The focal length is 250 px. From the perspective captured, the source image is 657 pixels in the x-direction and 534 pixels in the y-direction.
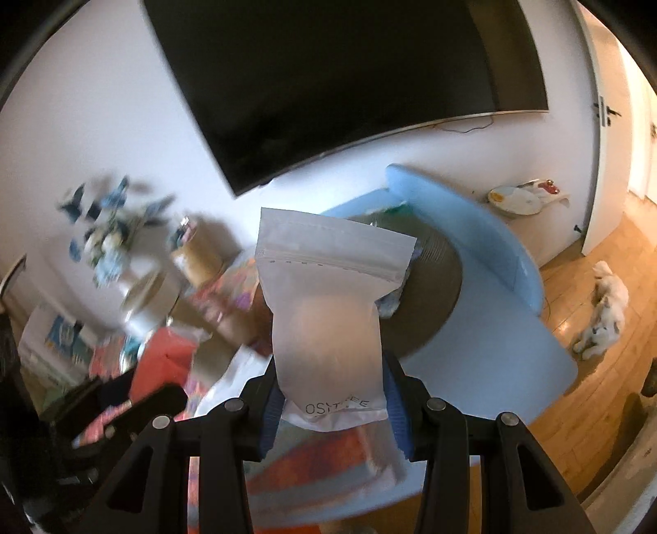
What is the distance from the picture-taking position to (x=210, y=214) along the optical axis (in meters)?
0.534

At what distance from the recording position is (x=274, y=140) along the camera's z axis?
1.277 feet

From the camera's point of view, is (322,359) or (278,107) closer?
(322,359)

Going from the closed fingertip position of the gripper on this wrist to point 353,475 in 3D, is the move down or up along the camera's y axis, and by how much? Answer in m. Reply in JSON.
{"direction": "down", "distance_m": 0.148}

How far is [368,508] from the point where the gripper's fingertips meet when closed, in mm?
185

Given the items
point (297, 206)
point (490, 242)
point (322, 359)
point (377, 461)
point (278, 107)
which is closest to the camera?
point (322, 359)

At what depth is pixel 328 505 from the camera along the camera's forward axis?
0.190m

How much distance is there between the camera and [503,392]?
0.702 feet

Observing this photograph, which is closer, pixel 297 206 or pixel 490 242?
pixel 490 242

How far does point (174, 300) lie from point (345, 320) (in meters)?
0.180

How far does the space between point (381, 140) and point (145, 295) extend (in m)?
0.574

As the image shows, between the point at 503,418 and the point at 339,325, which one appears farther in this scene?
the point at 339,325

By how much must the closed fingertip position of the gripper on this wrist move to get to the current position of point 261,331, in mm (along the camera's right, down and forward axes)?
(-88, 13, 174)

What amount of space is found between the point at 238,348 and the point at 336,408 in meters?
0.214

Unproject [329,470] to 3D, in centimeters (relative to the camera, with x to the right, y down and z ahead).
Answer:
(-0.3, 18.5, 21.5)

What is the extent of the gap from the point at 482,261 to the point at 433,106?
351 mm

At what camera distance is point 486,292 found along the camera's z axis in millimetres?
309

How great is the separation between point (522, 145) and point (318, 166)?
743mm

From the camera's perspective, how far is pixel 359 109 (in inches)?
15.15

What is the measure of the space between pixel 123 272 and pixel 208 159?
1.027ft

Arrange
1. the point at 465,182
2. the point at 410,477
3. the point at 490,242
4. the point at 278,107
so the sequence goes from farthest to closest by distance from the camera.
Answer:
the point at 465,182
the point at 278,107
the point at 490,242
the point at 410,477

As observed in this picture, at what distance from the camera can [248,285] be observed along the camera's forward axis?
490mm

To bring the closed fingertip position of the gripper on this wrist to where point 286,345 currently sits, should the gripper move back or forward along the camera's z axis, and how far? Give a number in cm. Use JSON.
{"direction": "back", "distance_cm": 2.4}

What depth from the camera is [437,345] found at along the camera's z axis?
11.23 inches

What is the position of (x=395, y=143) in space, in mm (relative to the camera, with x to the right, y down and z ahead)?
(156, -364, 533)

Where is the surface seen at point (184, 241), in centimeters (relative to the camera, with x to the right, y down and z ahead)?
(-32.5, -11.1, 48.8)

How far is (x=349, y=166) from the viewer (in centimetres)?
55.2
